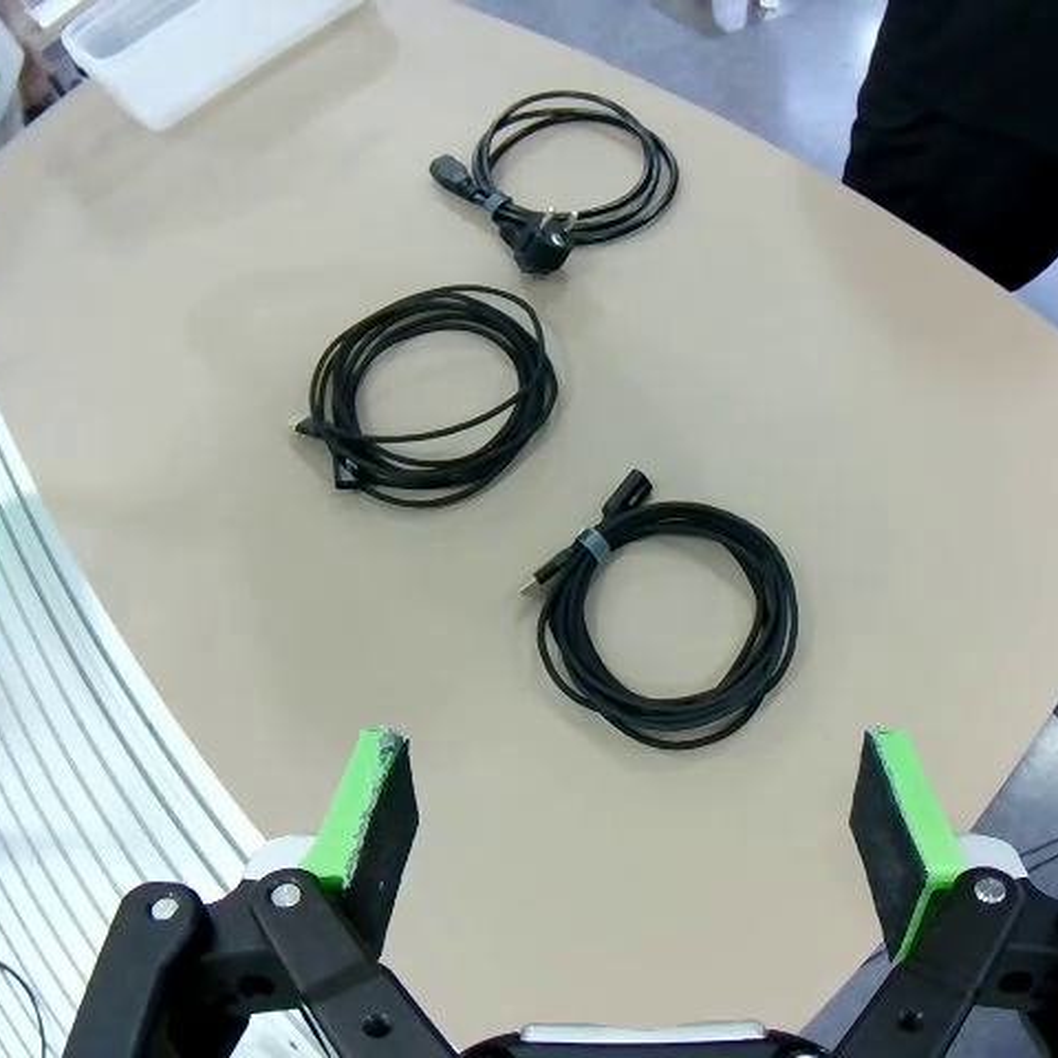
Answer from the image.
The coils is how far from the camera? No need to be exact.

approx. 44 centimetres

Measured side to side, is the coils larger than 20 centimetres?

no

